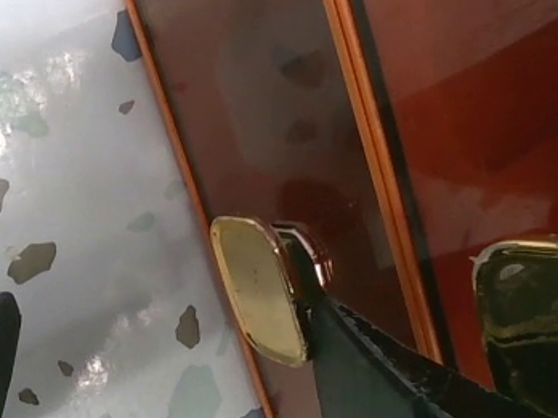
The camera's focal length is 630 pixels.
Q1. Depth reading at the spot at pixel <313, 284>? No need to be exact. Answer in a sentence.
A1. The camera sees the spot at pixel <313, 284> at a depth of 14 centimetres.

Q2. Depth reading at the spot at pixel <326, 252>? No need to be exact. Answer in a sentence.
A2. The camera sees the spot at pixel <326, 252> at a depth of 14 centimetres.

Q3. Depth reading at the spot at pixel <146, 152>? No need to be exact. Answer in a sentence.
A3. The camera sees the spot at pixel <146, 152> at a depth of 17 centimetres.

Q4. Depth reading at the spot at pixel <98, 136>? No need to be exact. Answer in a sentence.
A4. The camera sees the spot at pixel <98, 136> at a depth of 16 centimetres.

